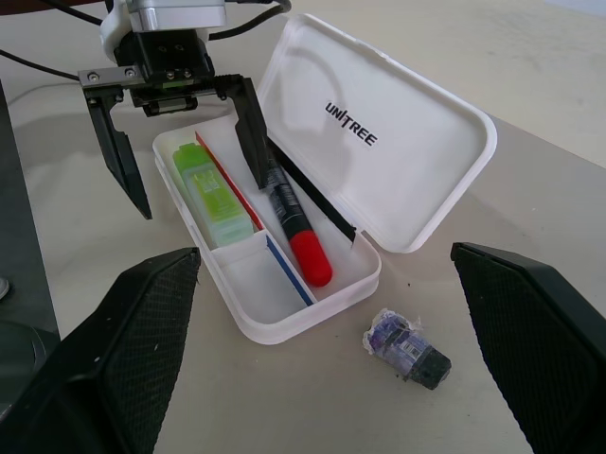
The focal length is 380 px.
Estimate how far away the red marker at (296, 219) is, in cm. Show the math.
Actual size ~ 1.6 cm
Endpoints: (282, 226), (305, 216)
Apparent size = sqrt((305 - 282)**2 + (226 - 216)**2) = 25 px
Depth = focal length * actual size / apparent size = 380 * 1.6 / 25 = 24.3 cm
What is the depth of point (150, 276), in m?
0.07
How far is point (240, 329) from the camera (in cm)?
20.4
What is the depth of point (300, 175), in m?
0.27
